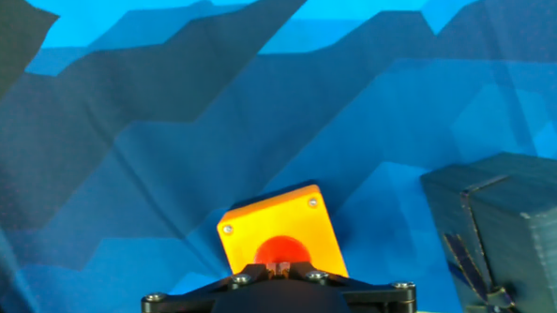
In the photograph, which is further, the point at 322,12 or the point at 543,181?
the point at 322,12

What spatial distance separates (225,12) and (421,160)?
0.207 meters

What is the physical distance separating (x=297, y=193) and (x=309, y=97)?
88 millimetres

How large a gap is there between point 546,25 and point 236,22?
0.253 metres

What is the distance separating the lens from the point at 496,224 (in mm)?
247

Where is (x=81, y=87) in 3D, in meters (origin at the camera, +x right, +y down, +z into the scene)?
(-0.169, -0.059, 0.366)

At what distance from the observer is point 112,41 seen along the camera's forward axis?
1.182ft

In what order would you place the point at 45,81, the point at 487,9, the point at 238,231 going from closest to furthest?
the point at 238,231
the point at 487,9
the point at 45,81

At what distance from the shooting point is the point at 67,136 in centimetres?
37.1

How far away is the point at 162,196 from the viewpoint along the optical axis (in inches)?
14.70

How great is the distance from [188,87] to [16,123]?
0.154 meters

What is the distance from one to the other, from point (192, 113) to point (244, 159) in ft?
0.194

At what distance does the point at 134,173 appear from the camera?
0.372 meters

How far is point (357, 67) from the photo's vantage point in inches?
13.94

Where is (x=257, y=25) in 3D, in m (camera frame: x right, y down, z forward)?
(-0.018, -0.109, 0.354)

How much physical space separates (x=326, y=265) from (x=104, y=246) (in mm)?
204

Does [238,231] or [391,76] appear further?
[391,76]

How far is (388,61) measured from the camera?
352 mm

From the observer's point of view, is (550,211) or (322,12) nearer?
(550,211)

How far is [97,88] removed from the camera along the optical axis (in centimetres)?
36.5

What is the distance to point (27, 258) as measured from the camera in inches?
15.14

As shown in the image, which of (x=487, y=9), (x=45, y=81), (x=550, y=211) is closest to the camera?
(x=550, y=211)

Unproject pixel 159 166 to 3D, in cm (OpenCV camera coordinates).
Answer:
(-10.3, 0.9, 37.0)
